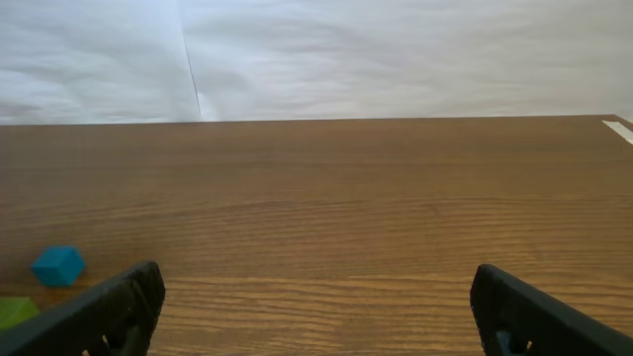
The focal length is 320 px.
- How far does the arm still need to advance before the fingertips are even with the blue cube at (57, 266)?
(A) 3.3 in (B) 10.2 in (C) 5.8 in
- (C)
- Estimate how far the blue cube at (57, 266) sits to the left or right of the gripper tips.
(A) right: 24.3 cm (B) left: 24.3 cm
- (B)
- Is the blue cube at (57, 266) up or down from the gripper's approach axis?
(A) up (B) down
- (B)
